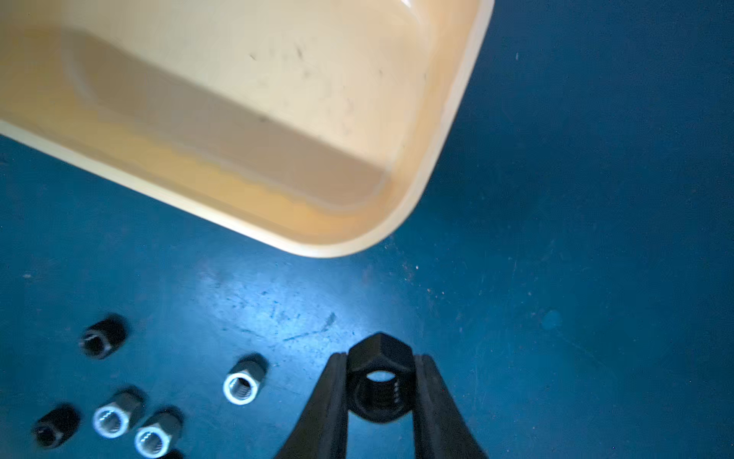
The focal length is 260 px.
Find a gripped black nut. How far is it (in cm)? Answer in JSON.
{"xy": [380, 397], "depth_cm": 8.6}
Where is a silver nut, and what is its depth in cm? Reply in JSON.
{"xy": [243, 383], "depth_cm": 19.3}
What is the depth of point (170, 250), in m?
0.184
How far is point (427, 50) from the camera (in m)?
0.169
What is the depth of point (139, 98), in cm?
16.9
